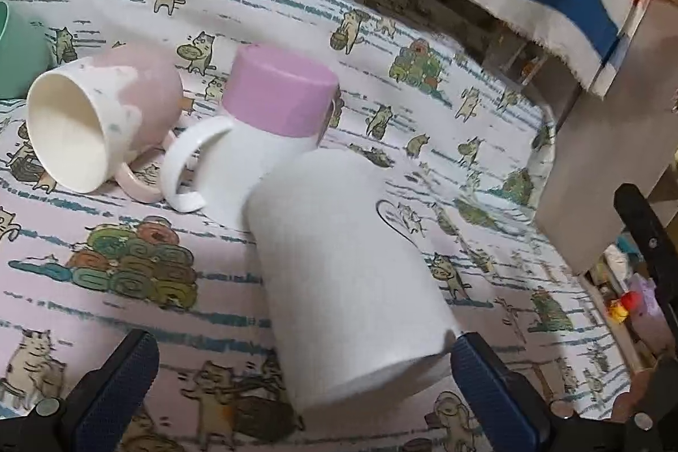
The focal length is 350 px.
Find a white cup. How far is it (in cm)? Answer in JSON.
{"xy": [362, 320], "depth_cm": 11.4}
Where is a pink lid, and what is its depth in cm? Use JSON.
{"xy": [277, 90], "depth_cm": 17.2}
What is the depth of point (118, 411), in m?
0.08
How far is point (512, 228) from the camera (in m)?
0.42
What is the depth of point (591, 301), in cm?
36.3
